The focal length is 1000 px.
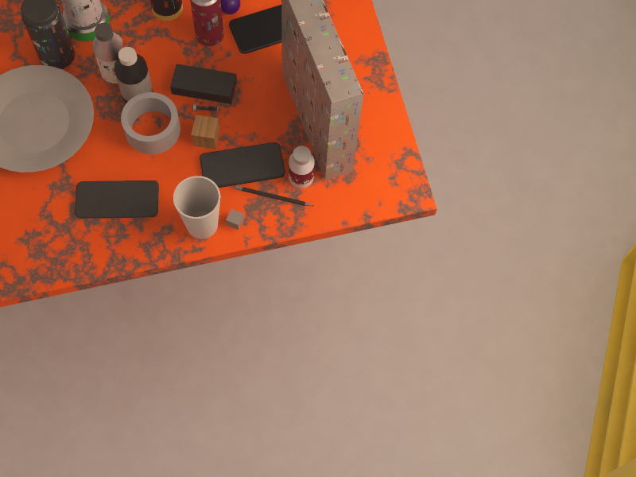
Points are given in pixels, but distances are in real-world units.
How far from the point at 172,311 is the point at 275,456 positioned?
1.443ft

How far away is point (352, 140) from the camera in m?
1.658

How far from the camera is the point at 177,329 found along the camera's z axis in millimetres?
2447

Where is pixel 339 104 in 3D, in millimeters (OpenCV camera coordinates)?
(33, -205, 1530)

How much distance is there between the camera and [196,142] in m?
1.771

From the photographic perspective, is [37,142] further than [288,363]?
No

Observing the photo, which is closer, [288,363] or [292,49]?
[292,49]

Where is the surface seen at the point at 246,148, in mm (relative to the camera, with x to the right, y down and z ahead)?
(-126, -160, 1777)

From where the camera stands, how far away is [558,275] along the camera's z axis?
99.63 inches

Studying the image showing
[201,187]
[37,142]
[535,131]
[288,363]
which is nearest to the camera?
[201,187]

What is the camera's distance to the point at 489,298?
2.501m

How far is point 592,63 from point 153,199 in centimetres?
153.5

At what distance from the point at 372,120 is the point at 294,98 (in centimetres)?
14.6

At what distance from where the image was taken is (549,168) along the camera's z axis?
2645 millimetres

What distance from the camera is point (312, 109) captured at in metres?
1.677

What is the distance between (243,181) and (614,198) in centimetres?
125.3

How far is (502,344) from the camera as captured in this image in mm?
2456
